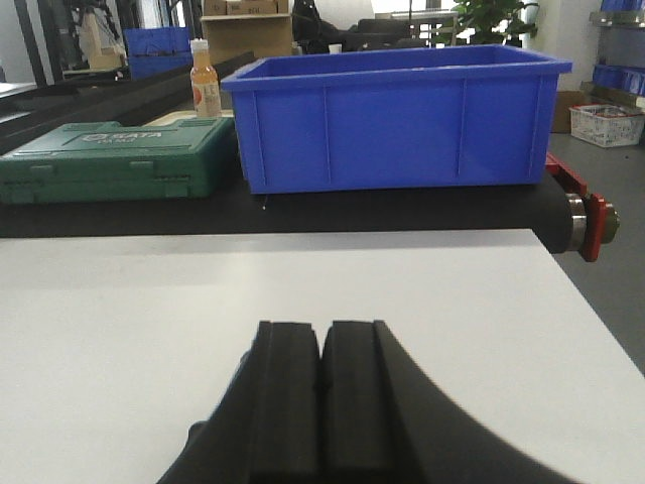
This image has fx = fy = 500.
Question: Identify whichever of the spot at pixel (133, 236) and the spot at pixel (74, 390) lies farther from the camera.
Answer: The spot at pixel (133, 236) is farther.

Question: Which of the spot at pixel (191, 253) and the spot at pixel (167, 380) is at the greater distance from the camera?
Answer: The spot at pixel (191, 253) lies farther out.

Question: For this image, is the camera closer to the spot at pixel (350, 127) or not, when compared with the spot at pixel (301, 281)? Write 1 for yes and 0 for no.
Answer: 0

Question: Camera-to-spot at pixel (100, 261) range?
Answer: Its depth is about 0.690 metres.

